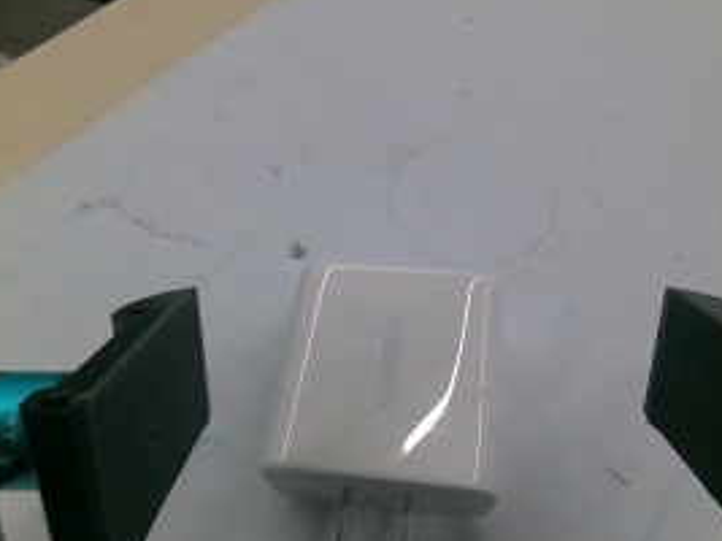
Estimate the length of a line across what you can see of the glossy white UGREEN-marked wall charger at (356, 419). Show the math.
Actual size ~ 4.6 cm
Edges: (271, 414), (495, 428)
Size in pixels = sqrt((495 - 271)**2 + (428 - 414)**2) = 224 px
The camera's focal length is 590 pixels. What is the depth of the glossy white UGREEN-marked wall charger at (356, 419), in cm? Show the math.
Depth = focal length * actual size / size in pixels = 590 * 4.6 / 224 = 12.1 cm
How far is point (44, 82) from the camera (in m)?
0.226
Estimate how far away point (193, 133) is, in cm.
19.4
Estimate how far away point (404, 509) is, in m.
0.124
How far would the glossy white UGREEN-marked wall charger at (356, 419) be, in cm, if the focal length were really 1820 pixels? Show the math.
Depth = focal length * actual size / size in pixels = 1820 * 4.6 / 224 = 37.4 cm
